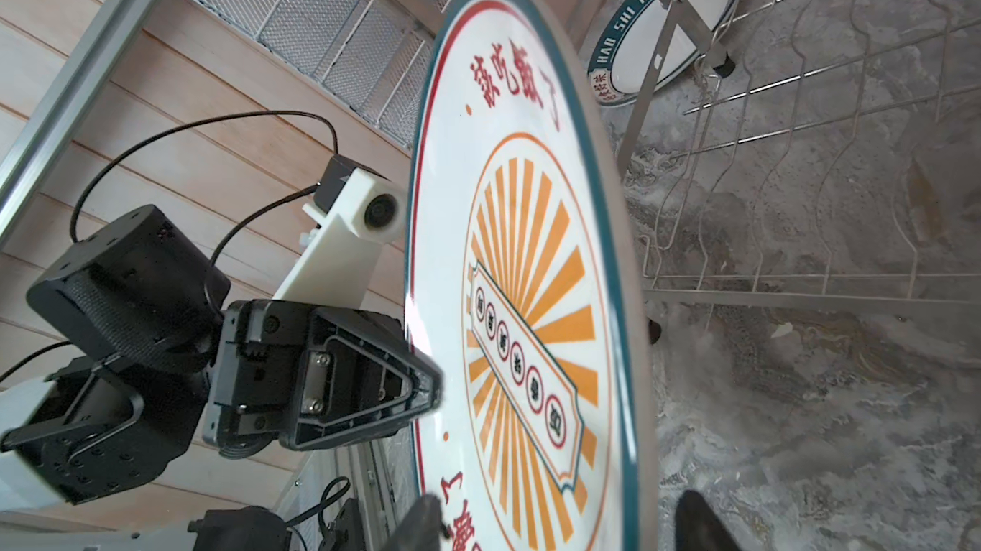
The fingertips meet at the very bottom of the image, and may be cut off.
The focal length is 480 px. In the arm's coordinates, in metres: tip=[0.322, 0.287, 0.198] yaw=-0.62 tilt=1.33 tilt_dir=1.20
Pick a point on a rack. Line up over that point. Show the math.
Rack: at (970, 133)
Spot straight below the gripper: (584, 527)
Error right in the picture ~ 0.122 m
Error up in the picture ~ 0.187 m
Picture right, in the arm's axes = (cos(yaw), sin(yaw)) = (cos(-0.62), sin(-0.62)) = (0.814, -0.581)
Picture up, in the arm's axes = (-sin(yaw), cos(yaw)) = (0.581, 0.814)
Move = error right * picture right + error up * picture up = 0.122 * (0.814, -0.581) + 0.187 * (0.581, 0.814) = (0.208, 0.081) m
Target = tip + move = (0.322, 0.287) + (0.208, 0.081) = (0.530, 0.368) m
Distance to move = sqrt(0.208**2 + 0.081**2) = 0.223 m
Already lined up (within 0.02 m)? 0.223 >= 0.02, so no
